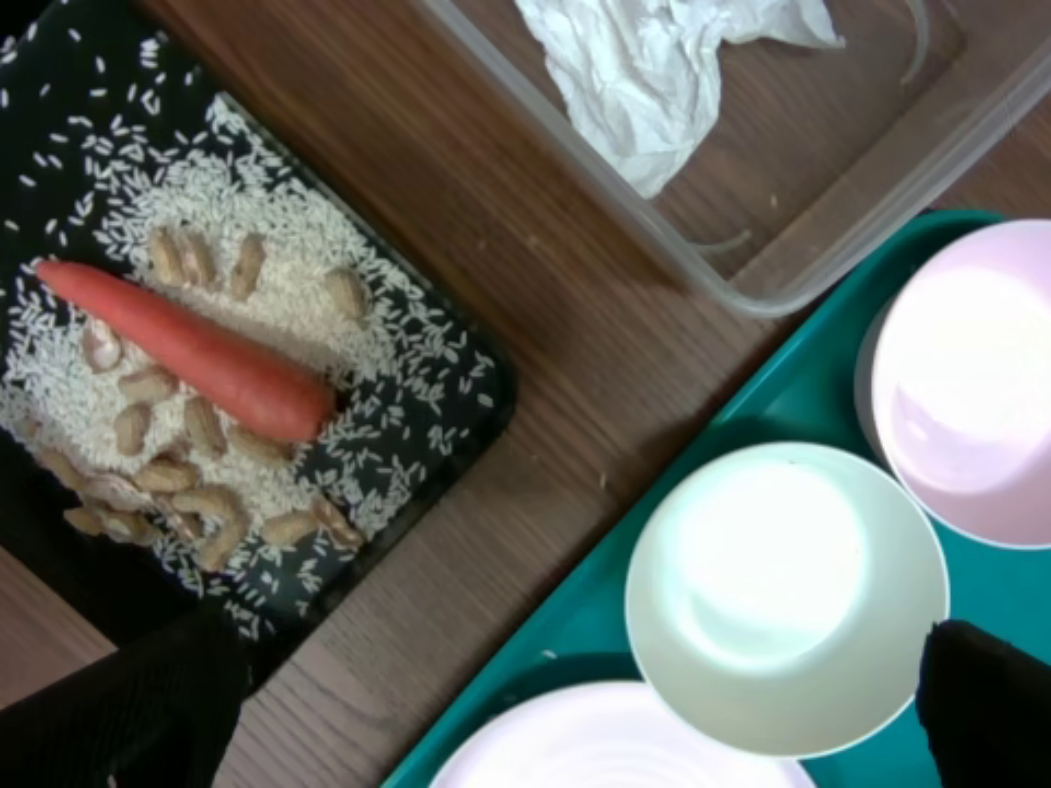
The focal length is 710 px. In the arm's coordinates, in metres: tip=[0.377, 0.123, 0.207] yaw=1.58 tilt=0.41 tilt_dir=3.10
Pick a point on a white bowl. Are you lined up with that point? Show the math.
White bowl: pixel (789, 568)
Spot straight below the gripper: (569, 451)
Offset right in the picture ≈ 0.093 m
Offset up in the picture ≈ -0.046 m
Picture right, in the arm's axes = (cos(yaw), sin(yaw)) = (cos(1.58), sin(1.58)) = (-0.009, 1.000)
Picture up, in the arm's axes = (-sin(yaw), cos(yaw)) = (-1.000, -0.009)
Move = offset right · picture right + offset up · picture up = 0.093 · (-0.009, 1.000) + (-0.046) · (-1.000, -0.009) = (0.045, 0.093) m
Target = tip + move = (0.377, 0.123) + (0.045, 0.093) = (0.422, 0.216) m
Length of the move = √(0.045² + 0.093²) = 0.103 m
Lined up (within 0.02 m)? 0.103 ≥ 0.02, so no
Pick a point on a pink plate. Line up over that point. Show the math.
Pink plate: pixel (594, 736)
Spot straight below the gripper: (569, 451)
Offset right in the picture ≈ 0.013 m
Offset up in the picture ≈ -0.122 m
Picture right, in the arm's axes = (cos(yaw), sin(yaw)) = (cos(1.58), sin(1.58)) = (-0.009, 1.000)
Picture up, in the arm's axes = (-sin(yaw), cos(yaw)) = (-1.000, -0.009)
Move = offset right · picture right + offset up · picture up = 0.013 · (-0.009, 1.000) + (-0.122) · (-1.000, -0.009) = (0.122, 0.014) m
Target = tip + move = (0.377, 0.123) + (0.122, 0.014) = (0.499, 0.137) m
Length of the move = √(0.122² + 0.014²) = 0.123 m
Lined up to begin with (within 0.02 m)? 0.123 ≥ 0.02, so no
